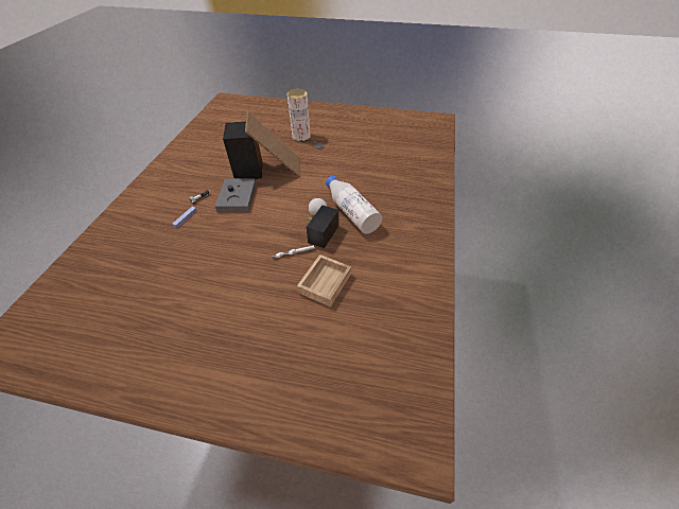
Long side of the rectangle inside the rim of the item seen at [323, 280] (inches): 3.0
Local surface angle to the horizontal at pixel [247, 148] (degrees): 90
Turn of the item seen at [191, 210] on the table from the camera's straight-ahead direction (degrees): 27
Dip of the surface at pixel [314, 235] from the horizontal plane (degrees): 89
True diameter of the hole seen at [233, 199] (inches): 1.2
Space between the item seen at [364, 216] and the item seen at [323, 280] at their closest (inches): 4.0
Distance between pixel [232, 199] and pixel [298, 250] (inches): 9.1
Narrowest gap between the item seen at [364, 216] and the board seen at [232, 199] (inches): 7.1
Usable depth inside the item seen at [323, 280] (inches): 0.7
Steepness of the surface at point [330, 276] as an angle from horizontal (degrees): 0
